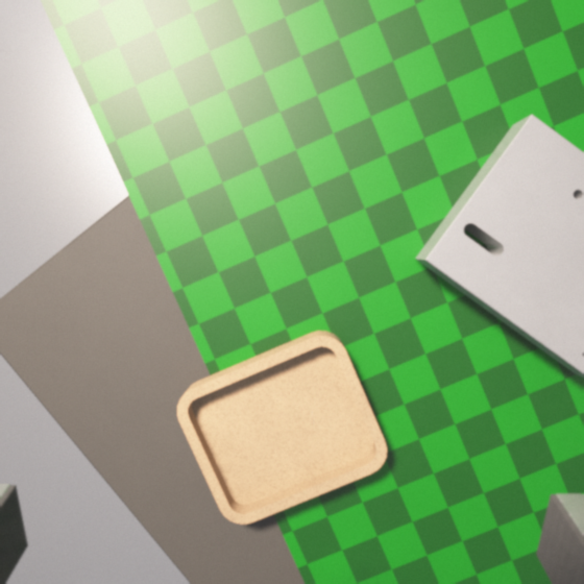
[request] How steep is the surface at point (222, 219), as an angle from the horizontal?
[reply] 0°.
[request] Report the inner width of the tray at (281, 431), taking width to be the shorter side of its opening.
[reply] 0.077 m.
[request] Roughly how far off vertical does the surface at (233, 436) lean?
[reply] 90°.
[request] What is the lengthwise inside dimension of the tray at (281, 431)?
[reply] 0.095 m.
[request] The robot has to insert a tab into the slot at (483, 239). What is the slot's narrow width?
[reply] 0.008 m.
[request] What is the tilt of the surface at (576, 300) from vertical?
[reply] 90°.
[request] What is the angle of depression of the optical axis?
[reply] 85°.
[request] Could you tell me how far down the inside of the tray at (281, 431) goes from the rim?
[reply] 0.012 m.
